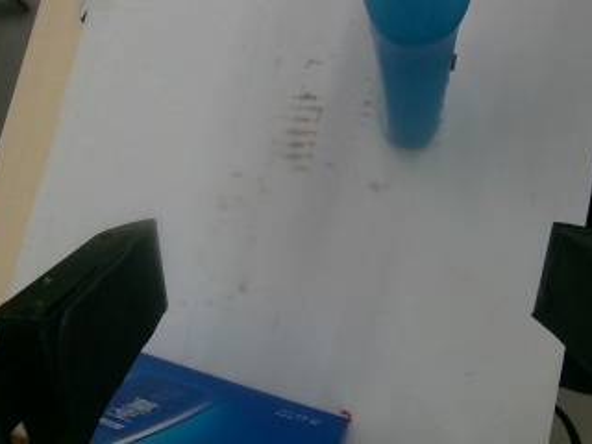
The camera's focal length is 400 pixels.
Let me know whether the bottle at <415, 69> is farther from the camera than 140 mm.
yep
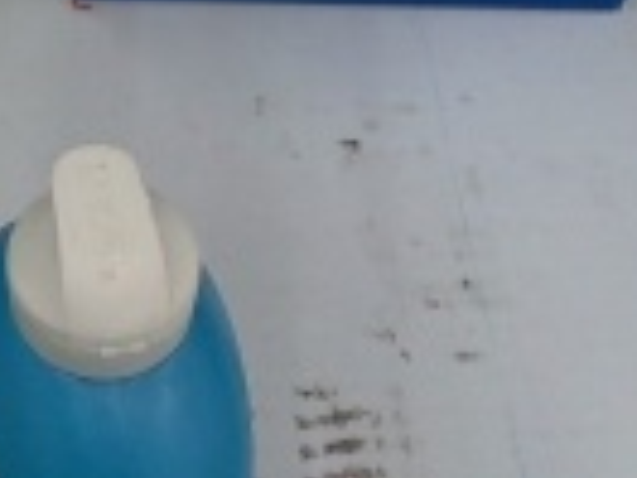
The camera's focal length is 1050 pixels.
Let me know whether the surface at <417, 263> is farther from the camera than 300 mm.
yep
